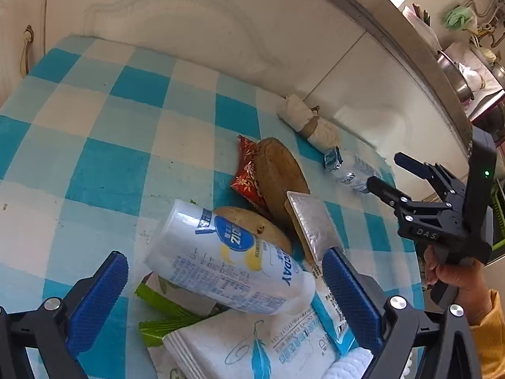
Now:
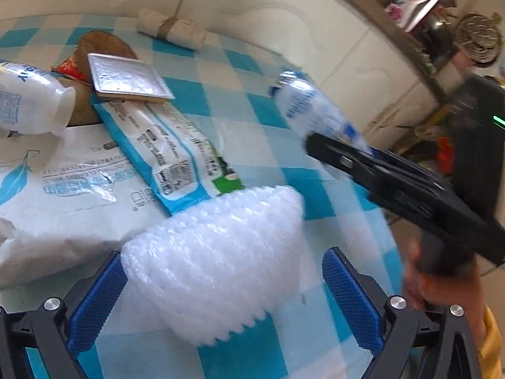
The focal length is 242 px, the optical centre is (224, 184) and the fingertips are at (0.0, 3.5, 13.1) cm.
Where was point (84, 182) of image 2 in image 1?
[296, 340]
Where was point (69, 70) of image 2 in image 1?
[249, 192]
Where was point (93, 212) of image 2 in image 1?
[307, 366]
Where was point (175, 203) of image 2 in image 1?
[342, 345]
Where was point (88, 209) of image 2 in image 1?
[304, 364]
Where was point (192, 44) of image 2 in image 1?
[325, 149]
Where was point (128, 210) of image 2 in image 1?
[320, 356]
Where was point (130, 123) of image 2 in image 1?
[321, 283]
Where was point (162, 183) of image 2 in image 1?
[339, 333]
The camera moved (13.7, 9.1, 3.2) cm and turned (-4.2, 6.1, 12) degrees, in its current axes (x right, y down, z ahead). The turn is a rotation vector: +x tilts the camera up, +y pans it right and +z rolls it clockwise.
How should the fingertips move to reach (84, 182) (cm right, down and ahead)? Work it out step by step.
Same point in image 1: (296, 340)
Lens distortion: too large to triangulate
Depth by eye ≈ 12.2 cm
Right of the camera ≈ -8.0 cm
Down from the camera ≈ -0.1 cm
Offset = (right, down, depth) - fingertips = (-8.0, -0.1, 12.2) - (0.0, 3.5, 13.1) = (-8.0, -3.6, -0.9) cm
Between the fingers? no
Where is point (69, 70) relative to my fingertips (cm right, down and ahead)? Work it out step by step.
Same point in image 1: (249, 192)
Lens distortion: too large to triangulate
Depth by eye ≈ 16.4 cm
Right of the camera ≈ -13.7 cm
Down from the camera ≈ -10.1 cm
Offset = (right, down, depth) - fingertips = (-13.7, -10.1, 16.4) - (0.0, 3.5, 13.1) = (-13.7, -13.6, 3.3) cm
Between the fingers? no
